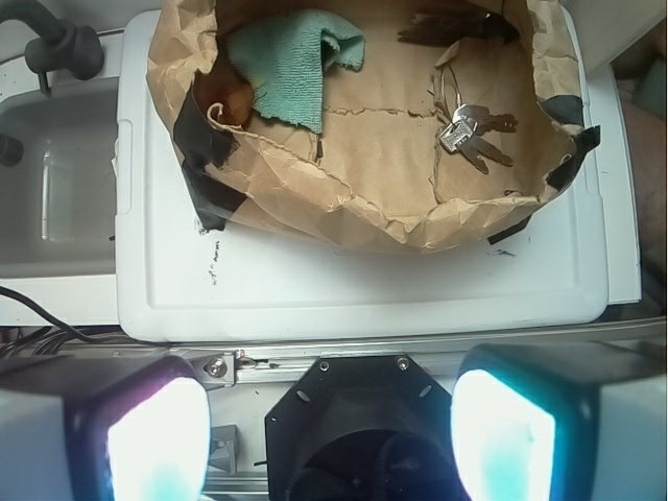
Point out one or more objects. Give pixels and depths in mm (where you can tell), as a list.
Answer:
- teal cloth [292, 57]: 258 mm
- paper bin [355, 204]
- keys [471, 132]: 274 mm

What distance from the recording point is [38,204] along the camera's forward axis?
29.0 cm

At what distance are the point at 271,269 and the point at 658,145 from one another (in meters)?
0.360

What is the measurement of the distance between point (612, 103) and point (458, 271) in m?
0.209

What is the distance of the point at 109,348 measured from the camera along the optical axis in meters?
0.278

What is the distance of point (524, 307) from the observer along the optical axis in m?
0.268

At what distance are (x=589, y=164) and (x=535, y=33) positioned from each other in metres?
0.150

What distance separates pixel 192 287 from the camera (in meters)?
0.278

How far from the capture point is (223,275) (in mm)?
278

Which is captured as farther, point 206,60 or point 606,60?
point 606,60

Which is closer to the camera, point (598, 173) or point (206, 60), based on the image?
point (206, 60)

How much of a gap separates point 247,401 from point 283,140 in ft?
0.697

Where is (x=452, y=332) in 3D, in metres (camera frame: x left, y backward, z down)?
(-0.107, -0.271, 0.061)

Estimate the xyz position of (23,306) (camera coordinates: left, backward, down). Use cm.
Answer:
(25.9, -28.3, 4.5)

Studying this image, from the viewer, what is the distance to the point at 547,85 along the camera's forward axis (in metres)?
0.180

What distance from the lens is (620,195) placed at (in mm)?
271

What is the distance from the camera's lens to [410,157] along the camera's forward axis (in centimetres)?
28.3
